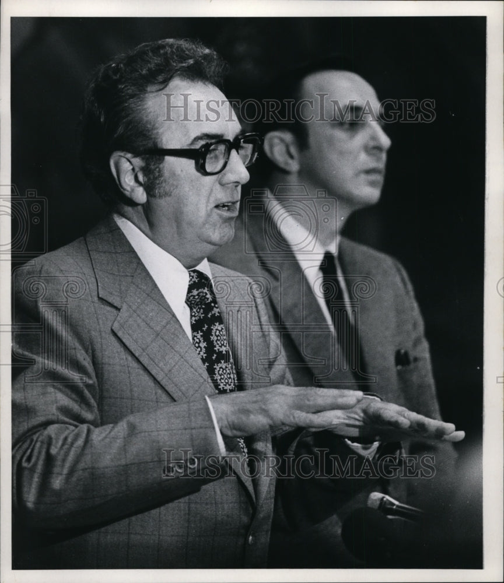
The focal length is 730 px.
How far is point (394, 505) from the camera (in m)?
3.41
